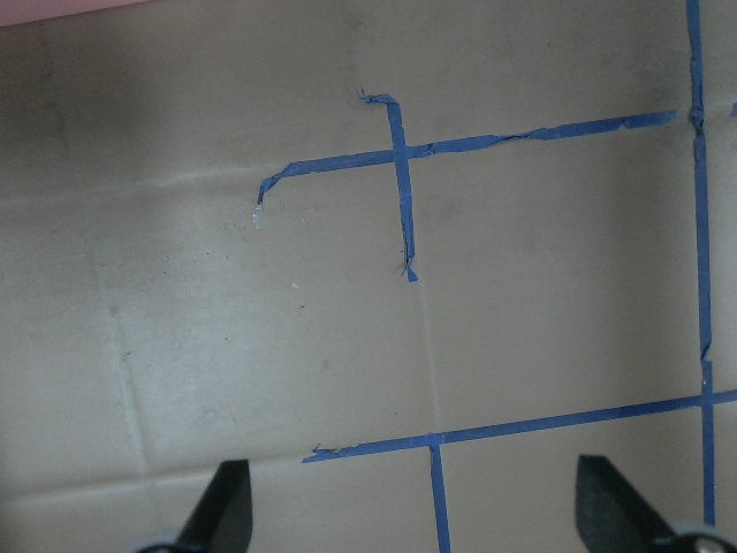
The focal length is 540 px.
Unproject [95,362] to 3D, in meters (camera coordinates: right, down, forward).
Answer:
(-0.227, 0.070, 0.439)

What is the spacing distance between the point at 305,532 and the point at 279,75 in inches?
15.12

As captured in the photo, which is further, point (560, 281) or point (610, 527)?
point (560, 281)

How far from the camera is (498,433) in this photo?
462 millimetres

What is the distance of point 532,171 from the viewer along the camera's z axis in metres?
0.426

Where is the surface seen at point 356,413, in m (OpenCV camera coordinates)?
(-0.012, 0.116, 0.454)

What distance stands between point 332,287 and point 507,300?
145 mm

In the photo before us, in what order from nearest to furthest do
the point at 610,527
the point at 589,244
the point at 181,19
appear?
the point at 610,527
the point at 181,19
the point at 589,244

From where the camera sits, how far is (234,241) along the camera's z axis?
1.401ft

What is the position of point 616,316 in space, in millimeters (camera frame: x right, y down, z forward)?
(205, 33, 447)

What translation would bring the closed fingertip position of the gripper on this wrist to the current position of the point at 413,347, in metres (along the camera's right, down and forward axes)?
(0.024, 0.001, 0.286)

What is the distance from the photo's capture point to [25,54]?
1.308ft

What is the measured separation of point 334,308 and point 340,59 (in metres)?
0.194

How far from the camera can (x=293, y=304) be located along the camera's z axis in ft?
1.434

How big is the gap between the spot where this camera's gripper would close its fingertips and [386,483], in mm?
329

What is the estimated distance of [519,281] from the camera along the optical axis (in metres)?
0.440

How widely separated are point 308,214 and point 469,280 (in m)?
0.141

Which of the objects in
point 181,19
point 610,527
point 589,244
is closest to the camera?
point 610,527

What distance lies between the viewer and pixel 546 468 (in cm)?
46.8

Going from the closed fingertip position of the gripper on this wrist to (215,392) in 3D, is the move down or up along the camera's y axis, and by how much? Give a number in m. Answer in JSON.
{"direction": "down", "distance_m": 0.039}

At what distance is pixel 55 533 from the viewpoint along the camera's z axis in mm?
464

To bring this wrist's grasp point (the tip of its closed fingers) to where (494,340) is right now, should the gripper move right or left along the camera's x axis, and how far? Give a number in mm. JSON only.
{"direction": "right", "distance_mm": 92}

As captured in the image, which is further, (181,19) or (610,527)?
(181,19)

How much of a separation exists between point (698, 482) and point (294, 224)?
42.2 cm

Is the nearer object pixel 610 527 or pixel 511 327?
pixel 610 527

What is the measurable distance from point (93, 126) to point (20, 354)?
0.196 meters

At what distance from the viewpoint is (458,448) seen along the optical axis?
46.3cm
